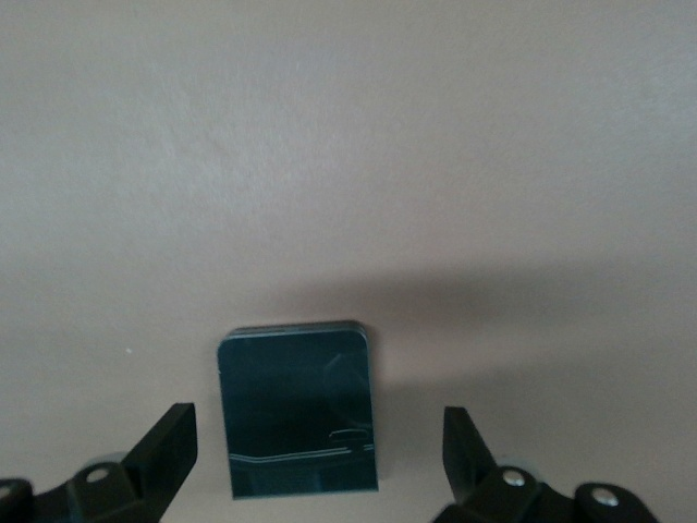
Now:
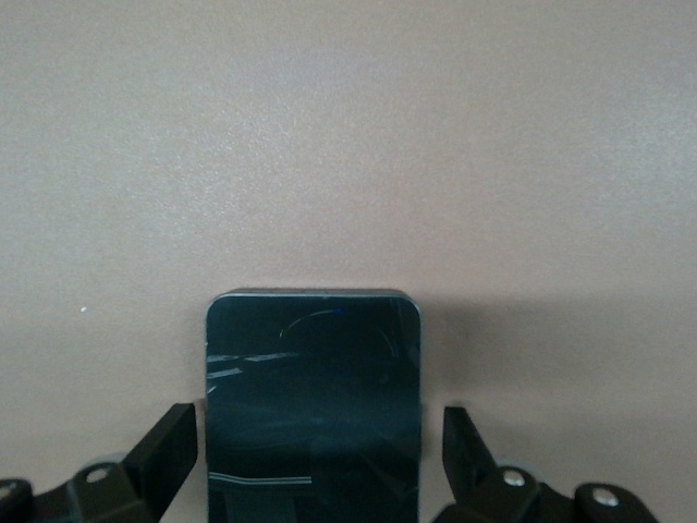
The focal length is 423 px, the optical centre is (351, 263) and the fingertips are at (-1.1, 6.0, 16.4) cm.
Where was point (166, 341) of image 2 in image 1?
[190, 368]
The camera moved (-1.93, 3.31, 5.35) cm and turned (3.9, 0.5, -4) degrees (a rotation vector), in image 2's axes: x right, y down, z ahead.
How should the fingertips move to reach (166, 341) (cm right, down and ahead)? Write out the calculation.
In image 1: (190, 368)
Lens distortion: small
Corrected for the turn = (190, 368) rotated by (-3.9, -0.5, 4) degrees = (175, 388)
Parallax in y = 388 − 341 = 47 px
Pixels from centre = 388 − 263 = 125 px
Depth = (focal length × move down − pixels from centre × move ahead) / parallax = (423 × 3.31 − 125 × 5.35) / 47 = (1400.13 − 668.75) / 47 = 731.38 / 47 = 15.6 cm
Right of the camera = (x − centre x) × depth / focal length = (166 − 351) × 15.6 / 423 = -6.8 cm
Down from the camera = (y − centre y) × depth / focal length = (341 − 263) × 15.6 / 423 = 2.9 cm
Offset = (right, down, depth) − fingertips = (-6.8, 2.9, 15.6) − (-1.1, 6.0, 16.4) = (-5.7, -3.1, -0.8) cm
Between the fingers? no
